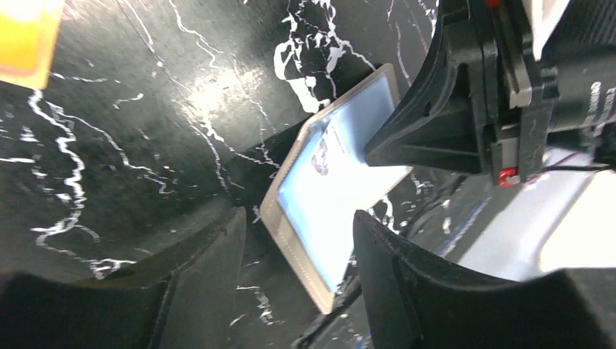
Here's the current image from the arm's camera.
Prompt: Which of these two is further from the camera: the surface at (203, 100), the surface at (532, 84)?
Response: the surface at (203, 100)

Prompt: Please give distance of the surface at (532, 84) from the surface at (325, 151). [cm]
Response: about 11.7 cm

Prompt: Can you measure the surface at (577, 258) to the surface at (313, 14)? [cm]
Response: about 73.9 cm

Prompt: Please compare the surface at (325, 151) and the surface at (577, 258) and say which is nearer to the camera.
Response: the surface at (325, 151)

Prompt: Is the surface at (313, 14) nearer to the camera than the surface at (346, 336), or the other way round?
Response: the surface at (313, 14)

